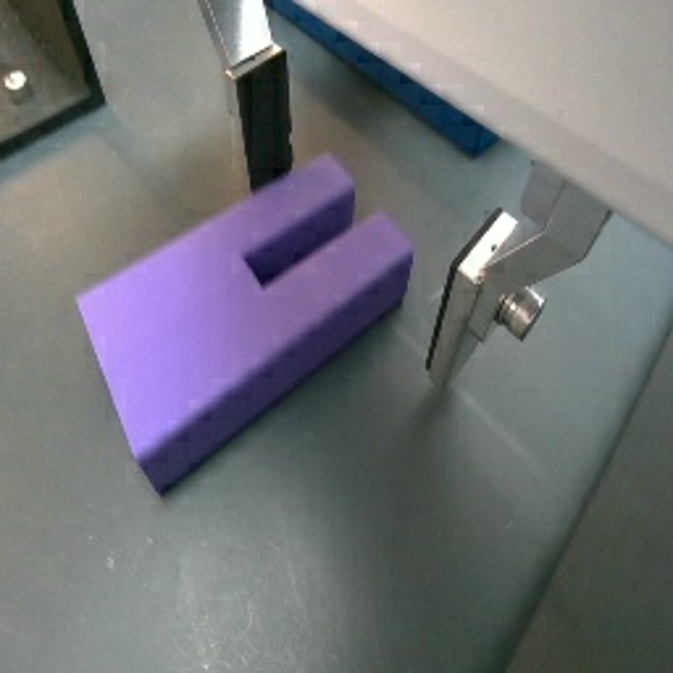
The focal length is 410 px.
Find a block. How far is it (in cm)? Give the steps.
Location: (208, 329)
Endpoints: (113, 400), (351, 214)
Apparent size = √((351 - 113)² + (400 - 214)²) = 302 px
Physical size ≈ 9.8 cm
Distance = focal length · physical size / apparent size = 410 · 9.8 / 302 = 13.3 cm
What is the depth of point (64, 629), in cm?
10.6
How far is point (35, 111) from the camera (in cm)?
19.9
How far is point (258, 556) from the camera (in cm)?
11.6
